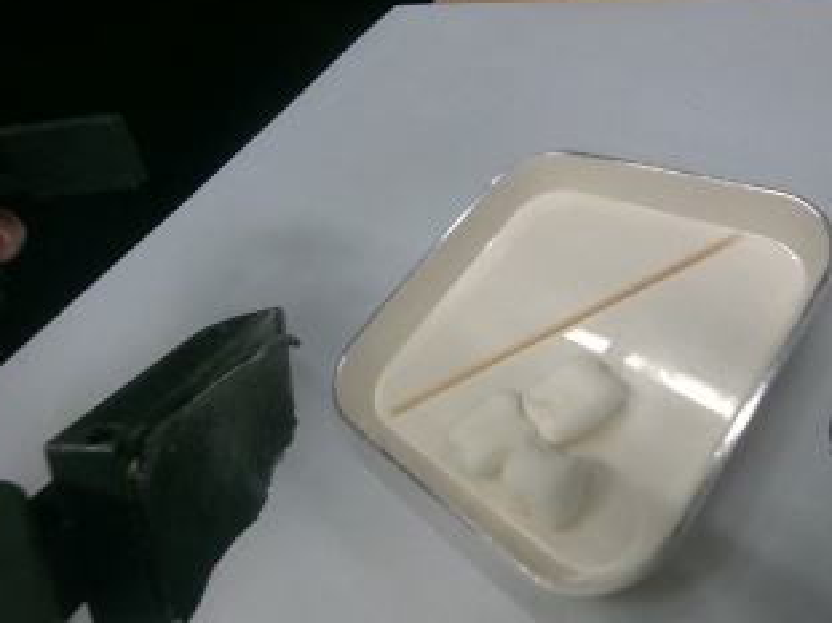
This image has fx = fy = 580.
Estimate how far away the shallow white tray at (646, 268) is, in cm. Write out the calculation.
Physical size ≈ 15.0 cm
Edge pixels: (459, 514), (709, 180)
Size in the image = sqrt((709 - 459)^2 + (514 - 180)^2) = 417 px
Depth = focal length * physical size / size in the image = 580 * 15.0 / 417 = 20.9 cm
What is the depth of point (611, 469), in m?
0.184
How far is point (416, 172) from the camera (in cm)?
34.3
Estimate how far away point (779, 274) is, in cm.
20.0
